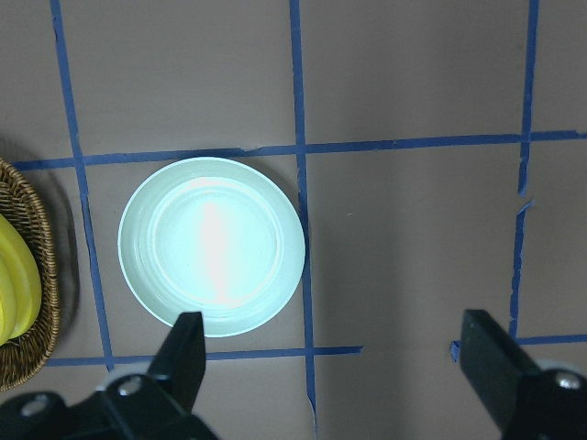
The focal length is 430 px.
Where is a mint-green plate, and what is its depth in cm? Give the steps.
Pixel: (211, 247)
Edge pixels: (121, 218), (301, 274)
Size in pixels = sqrt((301 - 121)^2 + (274 - 218)^2) = 189 px
Physical size: about 19.9 cm
Depth = focal length * physical size / size in pixels = 430 * 19.9 / 189 = 45.3 cm
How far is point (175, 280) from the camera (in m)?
0.480
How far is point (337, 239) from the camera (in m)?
0.479
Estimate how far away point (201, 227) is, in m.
0.468
